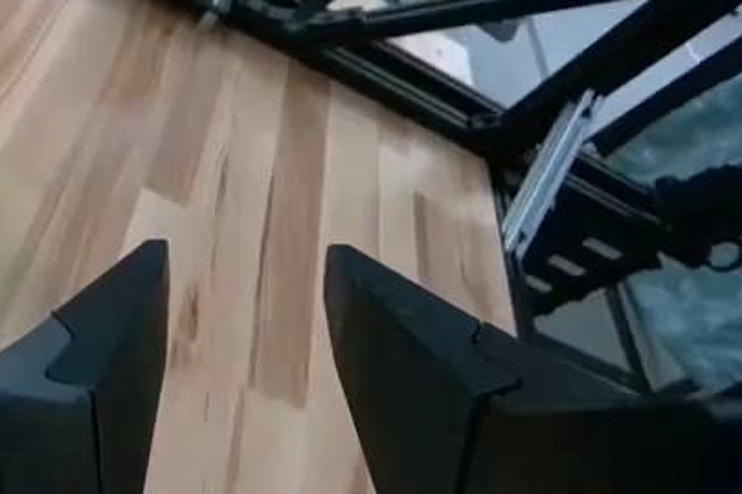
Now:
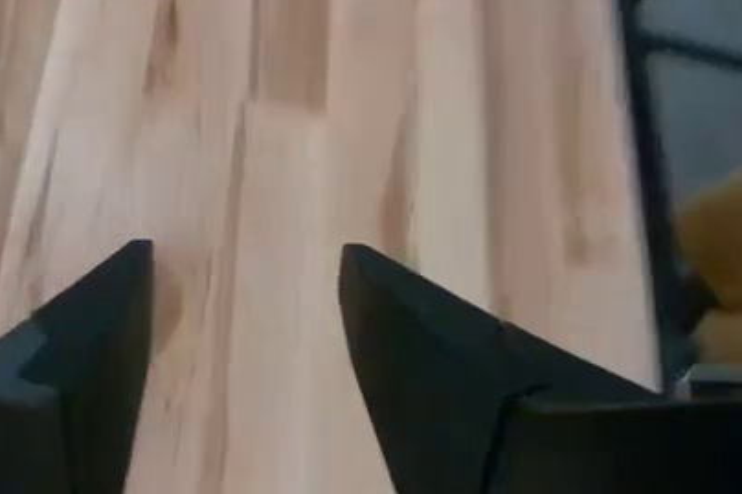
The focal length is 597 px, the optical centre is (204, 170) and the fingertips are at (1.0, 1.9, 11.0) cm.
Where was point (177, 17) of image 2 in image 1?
[197, 312]
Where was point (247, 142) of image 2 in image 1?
[244, 429]
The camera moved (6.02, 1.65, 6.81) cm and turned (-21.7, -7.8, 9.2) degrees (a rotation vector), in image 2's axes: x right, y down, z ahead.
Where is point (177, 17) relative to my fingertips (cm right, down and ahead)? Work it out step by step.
In image 1: (197, 312)
Lens distortion: small
Without the rotation = (197, 312) rotated by (21.7, 7.8, -9.2) degrees = (283, 76)
Disparity in x = 283 - 177 = 106 px
Pixels from centre = 283 - 204 = 79 px
Depth = (focal length * move right - pixels from centre * move ahead) / disparity = (597 * 6.02 - 79 * 6.81) / 106 = (3593.94 - 537.99) / 106 = 3055.95 / 106 = 28.8 cm
Right of the camera = (x - centre x) * depth / focal length = (177 - 204) * 28.8 / 597 = -1.3 cm
Down from the camera = (y - centre y) * depth / focal length = (17 - 170) * 28.8 / 597 = -7.4 cm
From the fingertips = (right, down, depth) - fingertips = (-1.3, -7.4, 28.8) - (1.0, 1.9, 11.0) = (-2.3, -9.3, 17.8) cm
Would the fingertips close on that exact spot? no
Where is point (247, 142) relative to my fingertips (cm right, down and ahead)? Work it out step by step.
In image 1: (244, 429)
Lens distortion: small
Without the rotation = (244, 429) rotated by (21.7, 7.8, -9.2) degrees = (342, 176)
Disparity in x = 342 - 247 = 95 px
Pixels from centre = 342 - 204 = 138 px
Depth = (focal length * move right - pixels from centre * move ahead) / disparity = (597 * 6.02 - 138 * 6.81) / 95 = (3593.94 - 939.78) / 95 = 2654.16 / 95 = 27.9 cm
Right of the camera = (x - centre x) * depth / focal length = (247 - 204) * 27.9 / 597 = 2.0 cm
Down from the camera = (y - centre y) * depth / focal length = (142 - 170) * 27.9 / 597 = -1.3 cm
From the fingertips = (right, down, depth) - fingertips = (2.0, -1.3, 27.9) - (1.0, 1.9, 11.0) = (1.0, -3.2, 16.9) cm
Would the fingertips close on that exact spot? no
